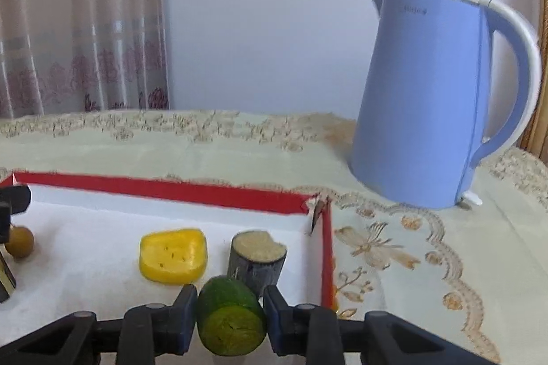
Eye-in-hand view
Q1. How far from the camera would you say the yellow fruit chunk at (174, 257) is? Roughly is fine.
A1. 22 centimetres

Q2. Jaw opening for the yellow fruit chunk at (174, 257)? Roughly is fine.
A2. 5 centimetres

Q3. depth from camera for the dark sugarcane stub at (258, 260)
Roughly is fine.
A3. 19 centimetres

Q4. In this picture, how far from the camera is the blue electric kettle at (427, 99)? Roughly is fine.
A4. 26 centimetres

